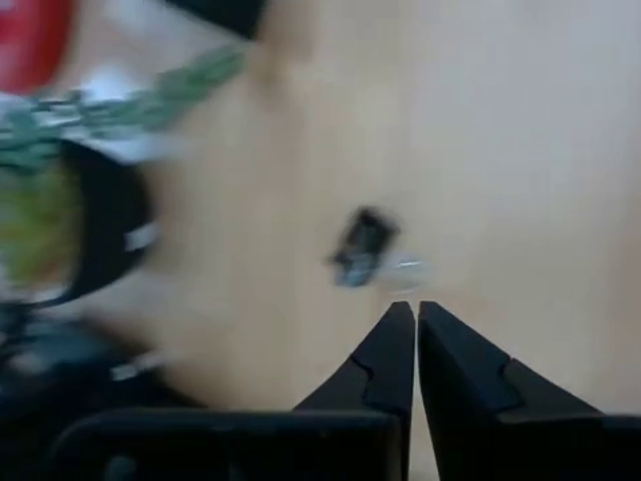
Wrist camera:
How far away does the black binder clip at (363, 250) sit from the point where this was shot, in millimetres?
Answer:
202 millimetres
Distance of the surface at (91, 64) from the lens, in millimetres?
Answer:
323 millimetres
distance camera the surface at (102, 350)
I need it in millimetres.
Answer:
315 millimetres
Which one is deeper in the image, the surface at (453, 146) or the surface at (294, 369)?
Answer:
The surface at (294, 369)
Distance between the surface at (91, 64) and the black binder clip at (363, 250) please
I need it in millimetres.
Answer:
254 millimetres
